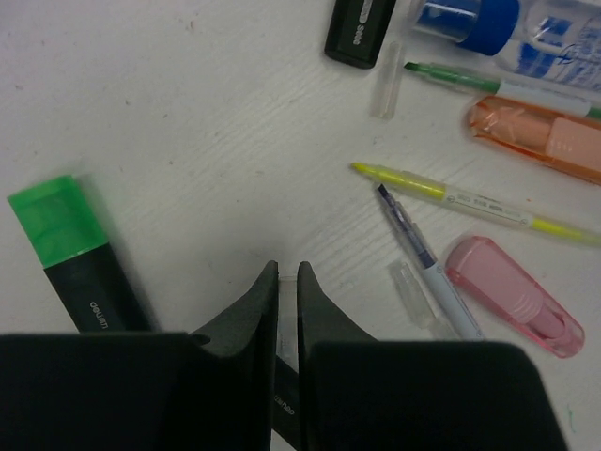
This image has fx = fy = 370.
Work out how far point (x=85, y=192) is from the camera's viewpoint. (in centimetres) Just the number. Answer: 15.9
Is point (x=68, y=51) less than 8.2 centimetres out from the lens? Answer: No.
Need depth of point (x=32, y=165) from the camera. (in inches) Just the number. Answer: 6.1
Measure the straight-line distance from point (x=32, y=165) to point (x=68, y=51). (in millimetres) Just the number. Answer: 51
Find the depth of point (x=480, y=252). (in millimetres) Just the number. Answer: 173
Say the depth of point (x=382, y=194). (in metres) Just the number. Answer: 0.172
